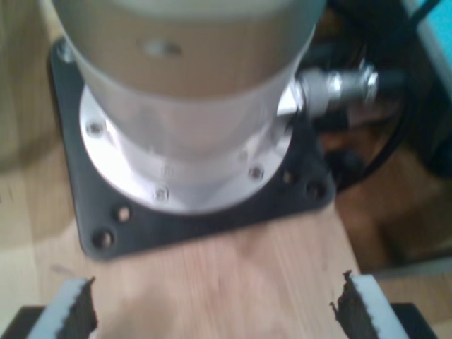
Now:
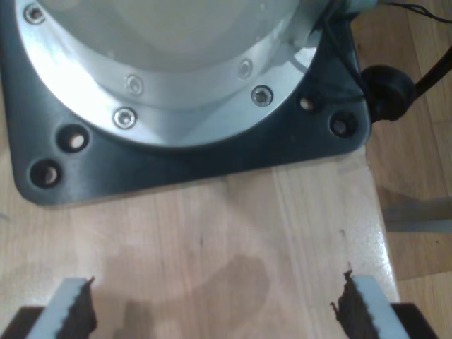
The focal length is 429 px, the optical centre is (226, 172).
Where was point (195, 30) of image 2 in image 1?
moved
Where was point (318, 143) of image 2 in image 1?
[299, 203]
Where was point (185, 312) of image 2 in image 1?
[210, 338]
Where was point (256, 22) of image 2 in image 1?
moved
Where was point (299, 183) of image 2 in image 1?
[288, 234]
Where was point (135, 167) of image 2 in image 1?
[168, 227]
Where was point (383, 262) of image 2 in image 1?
hidden
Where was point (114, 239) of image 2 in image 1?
[154, 283]
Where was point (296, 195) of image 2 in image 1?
[287, 242]
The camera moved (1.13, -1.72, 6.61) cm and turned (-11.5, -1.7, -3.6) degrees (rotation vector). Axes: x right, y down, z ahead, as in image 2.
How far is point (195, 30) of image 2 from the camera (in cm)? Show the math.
In image 1: it moved, so can't triangulate
Estimated depth ~ 8.2 cm
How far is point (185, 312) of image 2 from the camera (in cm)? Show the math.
In image 1: (210, 338)
Lens distortion: small
With the camera's turn undone = (210, 338) rotated by (11.5, 1.7, 3.6) degrees = (216, 244)
Shift in y = 244 - 312 = -68 px
Pixels from centre = 244 - 172 = 72 px
Depth = (focal length * move down - pixels from centre * move ahead) / shift = (429 * (-1.72) - 72 * 6.61) / (-68) = (-737.88 - 475.92) / (-68) = -1213.8 / (-68) = 17.8 cm
